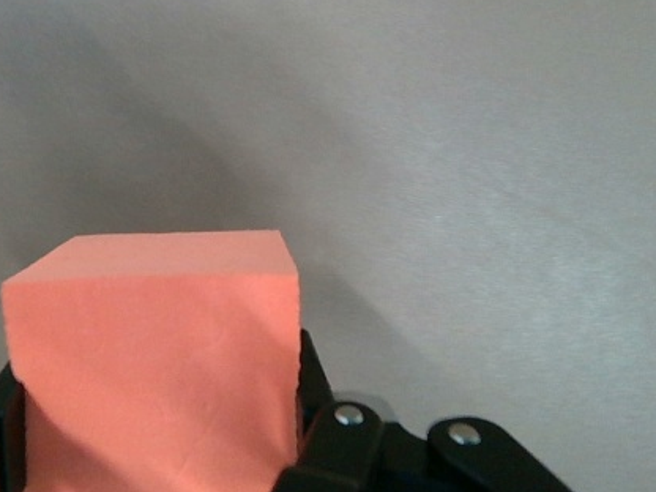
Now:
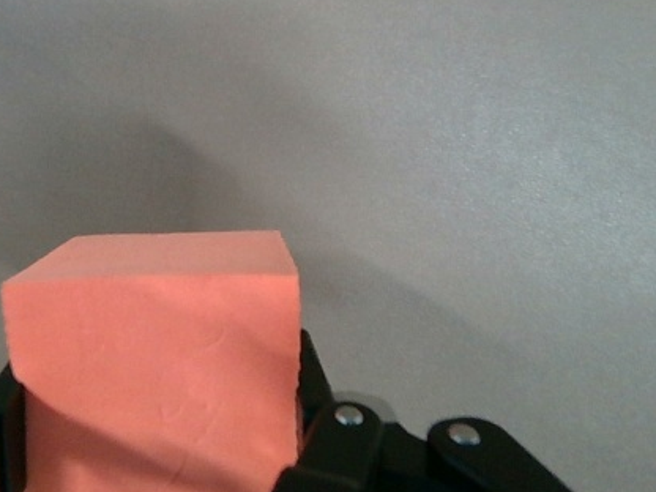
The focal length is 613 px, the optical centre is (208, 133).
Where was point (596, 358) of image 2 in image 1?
hidden
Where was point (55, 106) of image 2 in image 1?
out of view
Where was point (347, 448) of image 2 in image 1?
on the gripper
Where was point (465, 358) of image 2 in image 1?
hidden
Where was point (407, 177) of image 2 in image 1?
[285, 211]
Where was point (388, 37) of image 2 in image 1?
[295, 68]
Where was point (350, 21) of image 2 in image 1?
[261, 45]
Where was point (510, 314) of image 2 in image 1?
[358, 370]
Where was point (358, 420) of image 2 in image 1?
on the gripper
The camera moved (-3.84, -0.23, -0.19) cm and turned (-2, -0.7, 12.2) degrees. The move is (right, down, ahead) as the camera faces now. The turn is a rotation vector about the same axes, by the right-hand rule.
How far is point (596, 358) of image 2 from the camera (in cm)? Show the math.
In image 1: hidden, so can't triangulate
Depth ~ 22.1 cm
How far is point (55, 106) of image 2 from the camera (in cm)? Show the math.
In image 1: out of view, so can't triangulate
Depth ~ 24.8 cm
